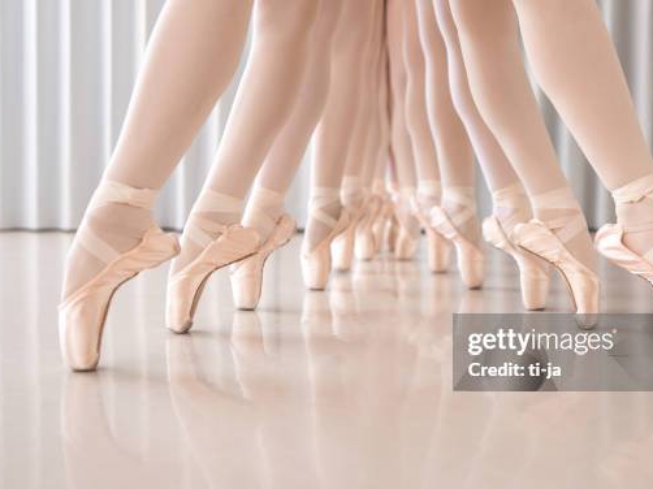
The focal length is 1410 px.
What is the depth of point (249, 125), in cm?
204.9
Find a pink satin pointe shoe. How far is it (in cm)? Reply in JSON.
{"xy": [109, 278], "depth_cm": 169.2}
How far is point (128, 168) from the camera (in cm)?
171.2
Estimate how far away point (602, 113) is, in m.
1.74
